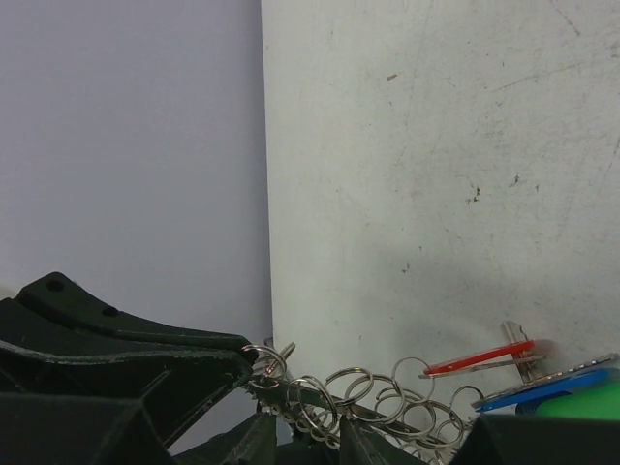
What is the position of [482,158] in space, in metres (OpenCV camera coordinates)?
(0.085, -0.035, 0.185)

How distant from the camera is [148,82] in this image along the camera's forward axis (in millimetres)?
457

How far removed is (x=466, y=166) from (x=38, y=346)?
0.21 meters

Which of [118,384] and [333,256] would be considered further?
[333,256]

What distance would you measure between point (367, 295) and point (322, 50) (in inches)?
8.58

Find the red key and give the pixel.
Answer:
(492, 356)

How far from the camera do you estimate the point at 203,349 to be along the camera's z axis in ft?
0.53

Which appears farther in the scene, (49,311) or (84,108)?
(84,108)

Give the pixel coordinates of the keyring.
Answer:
[387,392]

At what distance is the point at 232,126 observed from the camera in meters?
0.51

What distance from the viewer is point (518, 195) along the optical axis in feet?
0.55

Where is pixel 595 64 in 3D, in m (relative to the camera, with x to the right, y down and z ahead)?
(0.101, -0.059, 0.133)

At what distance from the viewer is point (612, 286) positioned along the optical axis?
0.14 metres

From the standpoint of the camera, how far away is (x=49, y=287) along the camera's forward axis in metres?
0.17

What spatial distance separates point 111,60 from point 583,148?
0.46 m

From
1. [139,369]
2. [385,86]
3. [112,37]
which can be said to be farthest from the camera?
[112,37]

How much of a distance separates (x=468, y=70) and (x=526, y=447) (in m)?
0.19

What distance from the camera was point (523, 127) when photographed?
163 millimetres

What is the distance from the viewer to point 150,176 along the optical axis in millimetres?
478
